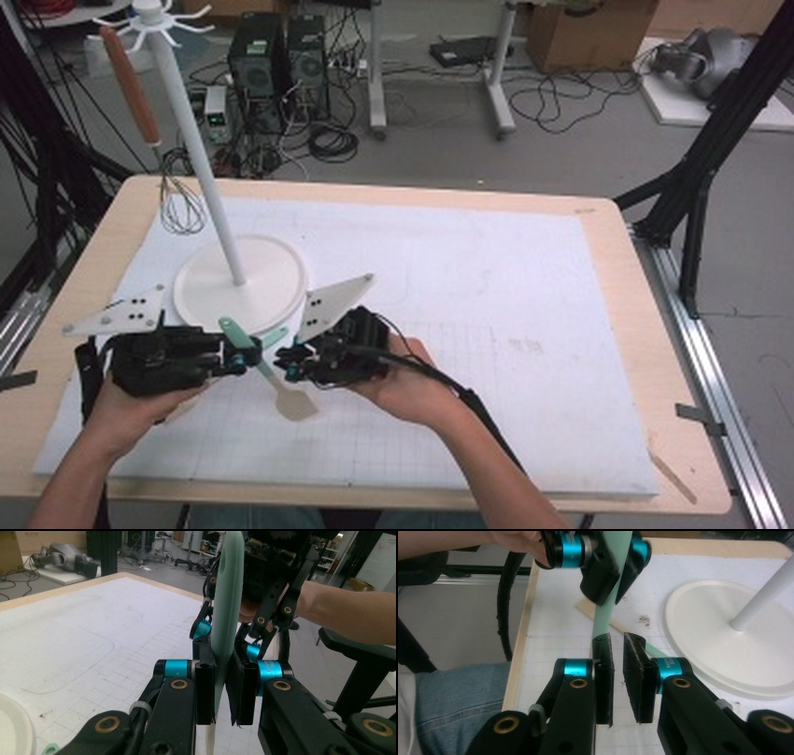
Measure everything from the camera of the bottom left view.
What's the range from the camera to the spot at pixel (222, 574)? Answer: 7.9 cm
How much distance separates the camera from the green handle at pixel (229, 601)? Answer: 8.2 cm
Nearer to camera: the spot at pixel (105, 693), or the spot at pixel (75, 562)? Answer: The spot at pixel (105, 693)
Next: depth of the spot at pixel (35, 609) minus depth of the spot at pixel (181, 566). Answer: -321.7 cm
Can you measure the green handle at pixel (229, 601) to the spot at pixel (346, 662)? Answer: 234.7 cm
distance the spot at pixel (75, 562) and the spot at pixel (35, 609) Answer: 219.6 cm
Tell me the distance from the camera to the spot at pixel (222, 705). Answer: 29.6 cm
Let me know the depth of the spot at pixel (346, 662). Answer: 193.8 cm
